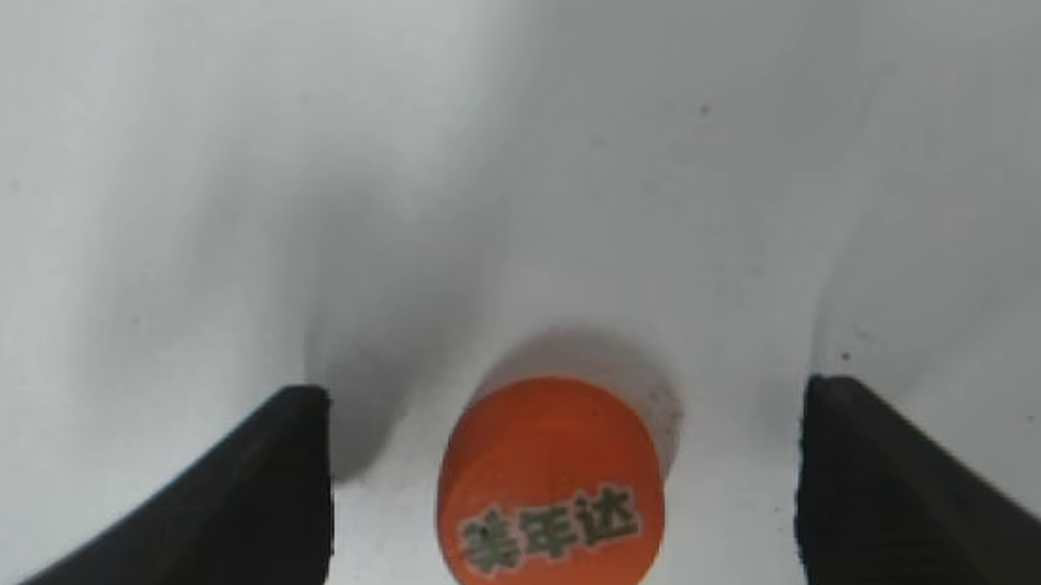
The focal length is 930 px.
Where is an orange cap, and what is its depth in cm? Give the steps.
Location: (549, 489)
Opposite edges: (439, 500), (662, 500)
Size in the image = 662 - 439 = 223 px
Real size ≈ 2.6 cm
Depth = focal length · real size / size in the image = 930 · 2.6 / 223 = 10.8 cm
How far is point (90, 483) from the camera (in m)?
0.13
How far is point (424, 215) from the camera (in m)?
0.12
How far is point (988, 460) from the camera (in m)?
0.13
